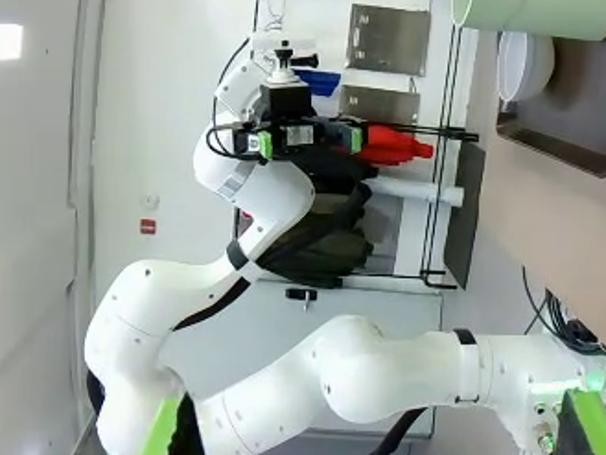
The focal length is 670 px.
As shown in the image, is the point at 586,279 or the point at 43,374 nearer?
the point at 586,279

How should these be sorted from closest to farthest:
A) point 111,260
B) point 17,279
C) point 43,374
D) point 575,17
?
1. point 575,17
2. point 17,279
3. point 43,374
4. point 111,260

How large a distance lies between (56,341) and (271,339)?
152.5 cm

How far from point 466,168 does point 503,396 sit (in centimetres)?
342.1

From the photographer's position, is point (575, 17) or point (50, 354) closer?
point (575, 17)

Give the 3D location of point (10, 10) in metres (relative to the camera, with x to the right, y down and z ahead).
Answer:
(-1.485, -1.070, 3.019)

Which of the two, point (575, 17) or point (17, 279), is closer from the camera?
point (575, 17)

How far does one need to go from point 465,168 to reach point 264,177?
138.54 inches

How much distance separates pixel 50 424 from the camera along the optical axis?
3.974 meters

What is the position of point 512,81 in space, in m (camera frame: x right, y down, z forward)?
(0.266, -0.186, 0.810)

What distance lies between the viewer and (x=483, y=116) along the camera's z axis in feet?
13.014

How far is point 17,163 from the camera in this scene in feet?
11.051

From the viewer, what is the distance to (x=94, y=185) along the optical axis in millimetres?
4576

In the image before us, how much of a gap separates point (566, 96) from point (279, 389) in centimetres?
54.2

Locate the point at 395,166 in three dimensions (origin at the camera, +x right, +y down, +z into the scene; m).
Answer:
(0.606, -0.402, 4.381)

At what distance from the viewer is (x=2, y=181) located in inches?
126.53

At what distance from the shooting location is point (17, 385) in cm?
349.3

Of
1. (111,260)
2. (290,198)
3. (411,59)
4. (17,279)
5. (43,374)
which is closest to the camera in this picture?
(290,198)

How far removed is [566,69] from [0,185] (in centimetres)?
308.0

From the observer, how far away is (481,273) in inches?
145.61

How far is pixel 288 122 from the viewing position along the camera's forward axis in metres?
0.799

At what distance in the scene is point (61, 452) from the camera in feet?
13.656

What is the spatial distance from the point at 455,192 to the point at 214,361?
2140 mm
